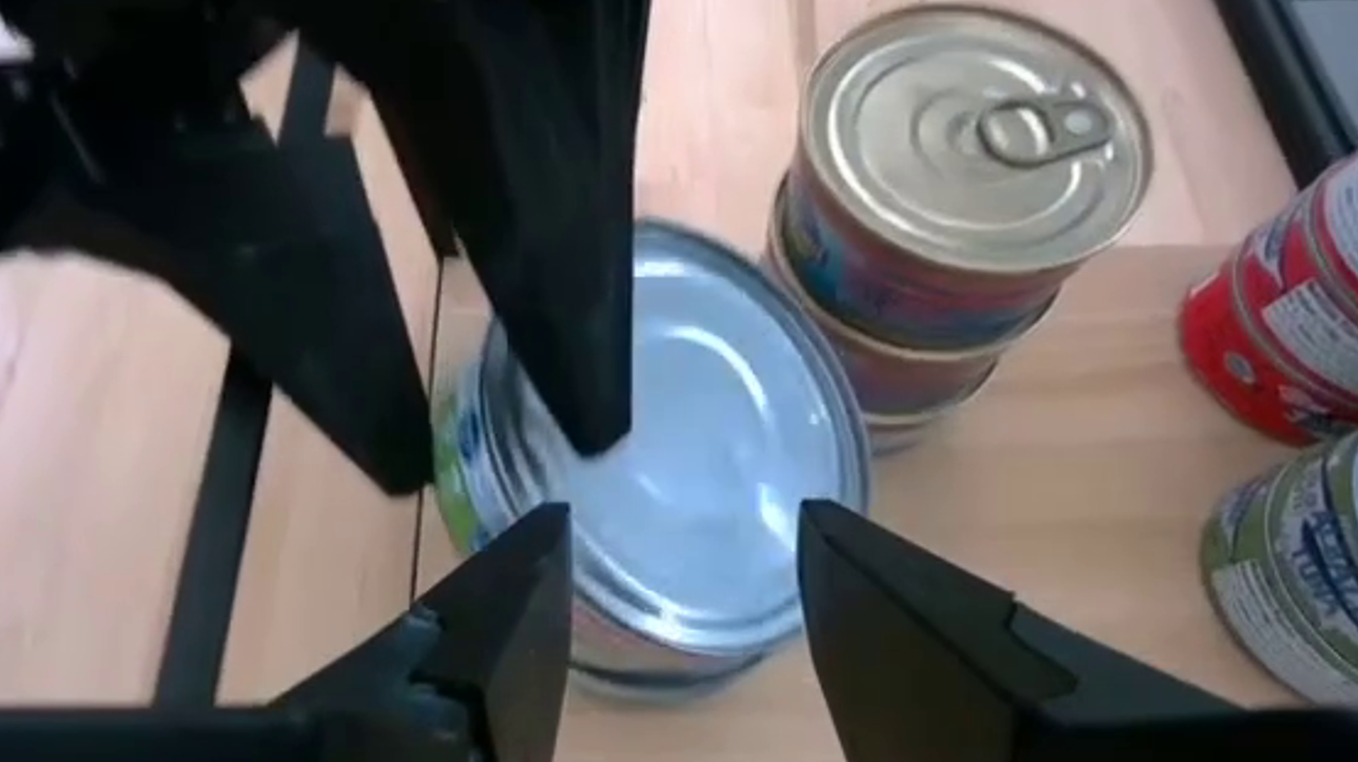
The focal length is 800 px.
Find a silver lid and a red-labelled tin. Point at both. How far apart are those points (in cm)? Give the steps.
Silver lid: at (974, 121), depth ≈ 19.8 cm
Red-labelled tin: at (1273, 400), depth ≈ 27.8 cm
Gap in the image plane ≈ 15.9 cm
Depth gap = 27.8 − 19.8 = 8.0 cm
Straight-line distance = √(gap in the image plane² + depth gap²) = √(15.9² + 8.0²) = 17.8 cm
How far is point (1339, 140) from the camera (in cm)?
38.2
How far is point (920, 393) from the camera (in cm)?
24.4
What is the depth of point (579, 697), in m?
0.260
